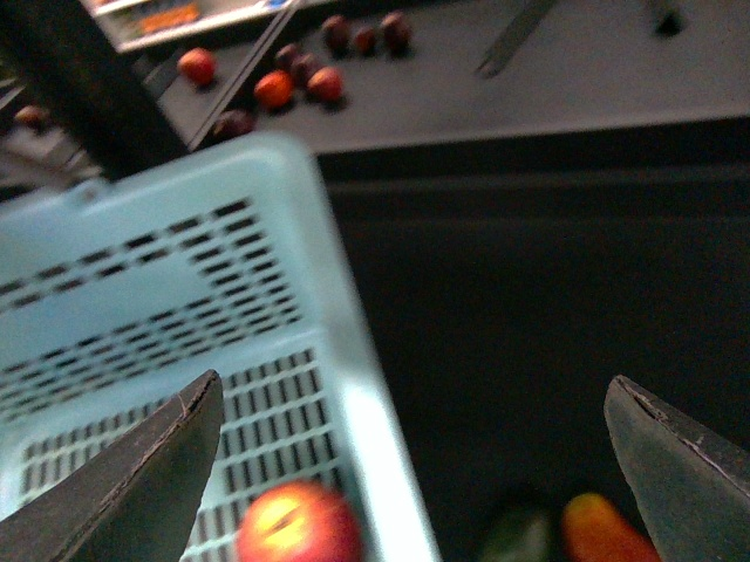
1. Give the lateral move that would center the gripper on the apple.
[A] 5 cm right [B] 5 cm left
B
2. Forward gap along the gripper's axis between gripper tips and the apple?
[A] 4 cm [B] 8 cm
B
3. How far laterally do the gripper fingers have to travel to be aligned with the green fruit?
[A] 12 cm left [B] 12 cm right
B
